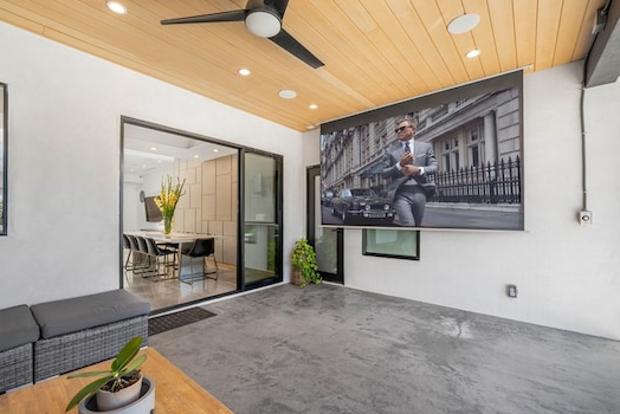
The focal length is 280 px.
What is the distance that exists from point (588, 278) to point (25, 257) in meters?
5.54

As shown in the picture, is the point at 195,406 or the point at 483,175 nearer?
the point at 195,406

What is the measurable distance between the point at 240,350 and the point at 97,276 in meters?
1.69

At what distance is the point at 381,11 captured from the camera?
2.38 m

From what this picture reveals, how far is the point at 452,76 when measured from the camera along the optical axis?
11.4 ft

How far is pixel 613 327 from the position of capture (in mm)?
2869

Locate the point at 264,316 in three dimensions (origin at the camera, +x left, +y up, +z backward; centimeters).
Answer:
(58, -140, -355)

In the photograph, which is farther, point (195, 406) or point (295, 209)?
point (295, 209)

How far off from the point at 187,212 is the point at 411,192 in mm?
6412

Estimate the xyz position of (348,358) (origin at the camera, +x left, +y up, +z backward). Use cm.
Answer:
(-35, -138, -251)

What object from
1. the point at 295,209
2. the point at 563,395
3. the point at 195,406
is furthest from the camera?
the point at 295,209

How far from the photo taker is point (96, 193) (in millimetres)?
2955

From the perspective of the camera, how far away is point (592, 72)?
2805 mm

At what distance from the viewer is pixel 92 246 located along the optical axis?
9.52ft

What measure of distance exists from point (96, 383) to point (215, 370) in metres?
1.54

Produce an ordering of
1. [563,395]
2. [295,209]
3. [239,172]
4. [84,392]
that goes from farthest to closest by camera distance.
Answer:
[295,209], [239,172], [563,395], [84,392]

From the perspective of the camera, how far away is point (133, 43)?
9.21 feet

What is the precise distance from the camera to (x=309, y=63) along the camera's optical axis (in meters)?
2.65

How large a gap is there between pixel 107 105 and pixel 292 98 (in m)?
2.22

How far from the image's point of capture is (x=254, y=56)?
302 centimetres

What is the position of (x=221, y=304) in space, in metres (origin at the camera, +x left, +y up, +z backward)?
(1.26, -1.40, -4.00)

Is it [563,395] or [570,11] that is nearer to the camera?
[563,395]

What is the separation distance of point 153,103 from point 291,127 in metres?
2.51
